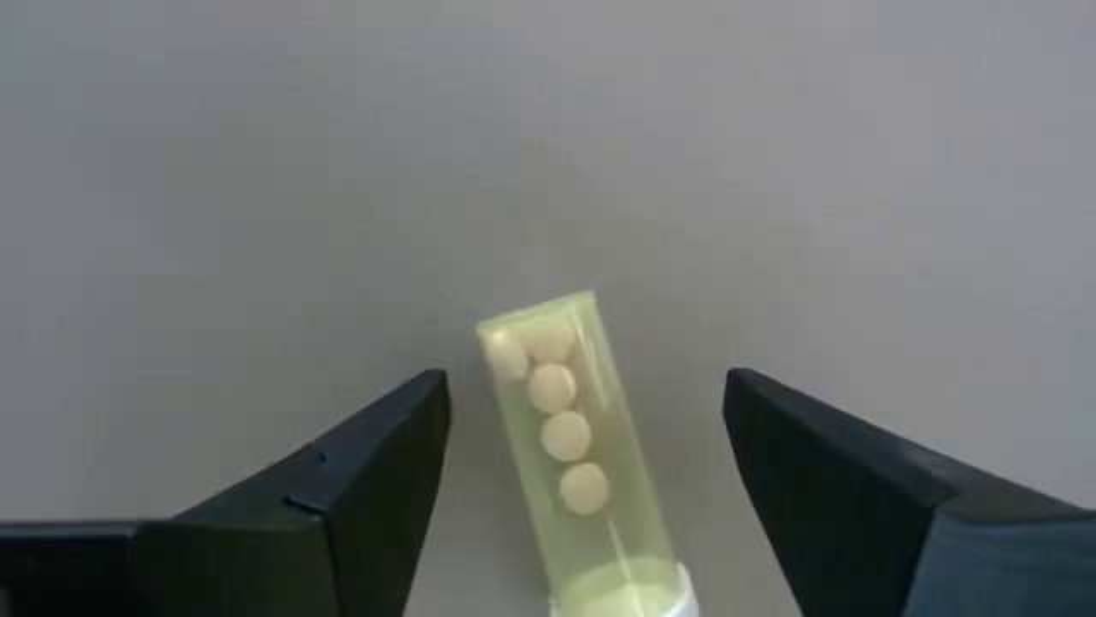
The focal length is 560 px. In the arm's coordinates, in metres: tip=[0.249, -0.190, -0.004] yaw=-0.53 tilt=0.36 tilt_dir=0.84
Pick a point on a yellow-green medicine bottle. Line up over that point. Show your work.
Yellow-green medicine bottle: pixel (565, 461)
Going straight down, the gripper lands at: (596, 396)
Offset right in the image ≈ -0.006 m
Offset up in the image ≈ -0.013 m
Image right, in the arm's axes = (cos(yaw), sin(yaw)) = (cos(-0.53), sin(-0.53)) = (0.863, -0.506)
Image up, in the arm's axes = (-sin(yaw), cos(yaw)) = (0.506, 0.863)
Move = offset right * image right + offset up * image up = -0.006 * (0.863, -0.506) + (-0.013) * (0.506, 0.863) = (-0.012, -0.008) m
Goal = tip + move = (0.249, -0.190) + (-0.012, -0.008) = (0.237, -0.198) m
Distance to move = sqrt((-0.012)^2 + (-0.008)^2) = 0.014 m
Lined up before moving (within 0.02 m)? 0.014 < 0.02, so yes
